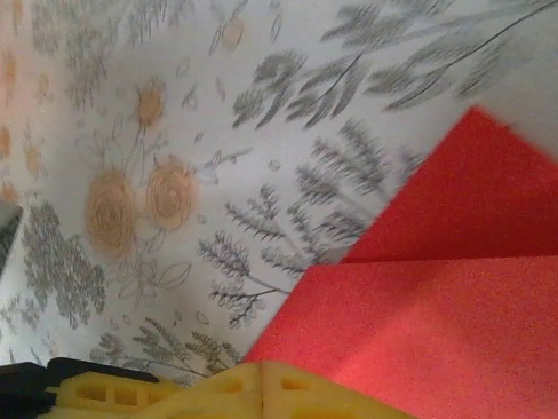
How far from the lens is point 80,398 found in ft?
0.45

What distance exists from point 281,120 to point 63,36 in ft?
0.47

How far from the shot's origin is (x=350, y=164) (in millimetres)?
128

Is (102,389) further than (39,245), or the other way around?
(39,245)

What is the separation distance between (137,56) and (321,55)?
0.09 m

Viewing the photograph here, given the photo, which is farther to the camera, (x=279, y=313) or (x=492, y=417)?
(x=279, y=313)

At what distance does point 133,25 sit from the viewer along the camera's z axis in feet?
0.60

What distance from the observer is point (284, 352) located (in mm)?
141

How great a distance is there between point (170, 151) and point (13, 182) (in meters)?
0.14

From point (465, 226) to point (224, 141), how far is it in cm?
8.4

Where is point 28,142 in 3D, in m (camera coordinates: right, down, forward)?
(-0.140, -0.037, 0.242)

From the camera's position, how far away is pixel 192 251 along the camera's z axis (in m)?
0.17

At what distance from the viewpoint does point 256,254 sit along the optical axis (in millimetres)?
149

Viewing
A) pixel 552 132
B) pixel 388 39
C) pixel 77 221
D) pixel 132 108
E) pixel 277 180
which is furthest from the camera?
pixel 77 221

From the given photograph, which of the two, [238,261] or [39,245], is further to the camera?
[39,245]

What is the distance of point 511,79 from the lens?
10.4cm

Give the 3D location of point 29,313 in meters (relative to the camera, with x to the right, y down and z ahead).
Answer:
(-0.144, 0.060, 0.248)

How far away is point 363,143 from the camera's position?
12.6cm

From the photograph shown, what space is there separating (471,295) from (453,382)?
0.074 feet

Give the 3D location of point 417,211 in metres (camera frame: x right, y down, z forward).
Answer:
(0.036, 0.000, 0.117)

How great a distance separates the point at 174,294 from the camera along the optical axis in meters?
0.17

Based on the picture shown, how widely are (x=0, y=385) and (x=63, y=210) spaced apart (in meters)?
0.11

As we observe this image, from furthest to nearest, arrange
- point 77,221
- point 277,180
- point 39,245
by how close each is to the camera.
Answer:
point 39,245, point 77,221, point 277,180
